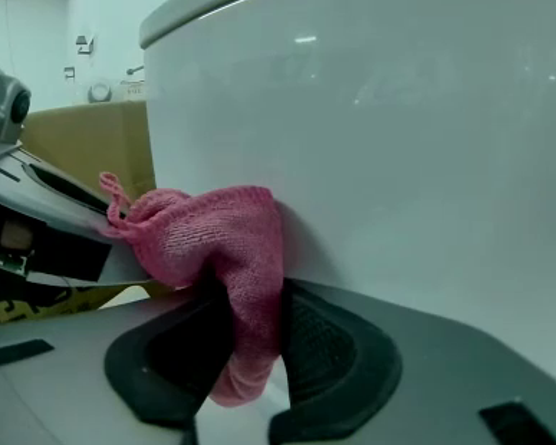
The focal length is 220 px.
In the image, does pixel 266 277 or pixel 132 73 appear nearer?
pixel 266 277

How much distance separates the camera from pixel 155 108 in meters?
0.153

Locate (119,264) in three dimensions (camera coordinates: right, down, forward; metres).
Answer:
(-0.072, 0.023, 0.087)

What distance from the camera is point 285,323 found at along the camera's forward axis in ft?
0.340

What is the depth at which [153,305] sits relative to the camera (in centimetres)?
7.6

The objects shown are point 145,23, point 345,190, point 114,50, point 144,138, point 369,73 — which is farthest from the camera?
point 114,50

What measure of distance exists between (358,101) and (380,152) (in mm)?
19

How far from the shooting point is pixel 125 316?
0.065 m

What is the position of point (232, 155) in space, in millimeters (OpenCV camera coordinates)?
(-26, -37, 115)

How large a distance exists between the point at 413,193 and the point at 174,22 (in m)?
0.166

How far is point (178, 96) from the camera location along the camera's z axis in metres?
0.124

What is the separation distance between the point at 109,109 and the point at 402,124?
1.067 ft

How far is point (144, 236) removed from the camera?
3.68 inches

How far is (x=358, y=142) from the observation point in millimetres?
72

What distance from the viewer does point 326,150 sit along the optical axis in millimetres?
80

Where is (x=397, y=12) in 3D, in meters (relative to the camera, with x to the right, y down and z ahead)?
(0.040, -0.063, 0.043)

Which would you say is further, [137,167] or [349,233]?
[137,167]

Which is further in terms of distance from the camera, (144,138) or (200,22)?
(144,138)

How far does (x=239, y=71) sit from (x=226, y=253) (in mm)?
86

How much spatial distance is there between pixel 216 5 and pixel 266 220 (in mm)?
116

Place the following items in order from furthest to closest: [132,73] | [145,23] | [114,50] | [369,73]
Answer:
1. [114,50]
2. [132,73]
3. [145,23]
4. [369,73]

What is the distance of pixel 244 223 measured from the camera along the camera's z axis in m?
0.096

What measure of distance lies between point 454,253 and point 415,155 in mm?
39
